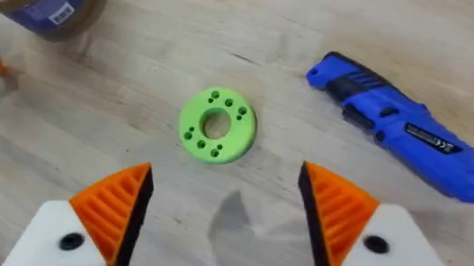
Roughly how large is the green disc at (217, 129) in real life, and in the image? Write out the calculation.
Physical span ≈ 8.9 cm
Opposite edges: (217, 87), (217, 163)
Span in pixels = 163 - 87 = 76 px
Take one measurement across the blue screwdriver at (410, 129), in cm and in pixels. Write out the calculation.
Physical span ≈ 5.2 cm
Opposite edges: (393, 152), (427, 109)
Span in pixels = √((427 - 393)² + (152 - 109)²) = 55 px
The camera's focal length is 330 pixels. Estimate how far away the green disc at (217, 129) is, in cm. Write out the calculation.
Distance = focal length · physical span / span in pixels = 330 · 8.9 / 76 = 38.6 cm
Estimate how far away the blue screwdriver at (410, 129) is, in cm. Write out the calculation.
Distance = focal length · physical span / span in pixels = 330 · 5.2 / 55 = 31.2 cm
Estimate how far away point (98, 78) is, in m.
0.447
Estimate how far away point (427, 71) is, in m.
0.354
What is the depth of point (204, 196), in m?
0.386
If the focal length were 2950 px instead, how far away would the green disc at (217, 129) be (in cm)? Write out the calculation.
Distance = focal length · physical span / span in pixels = 2950 · 8.9 / 76 = 345.5 cm
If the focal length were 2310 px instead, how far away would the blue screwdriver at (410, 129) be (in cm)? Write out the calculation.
Distance = focal length · physical span / span in pixels = 2310 · 5.2 / 55 = 218.4 cm
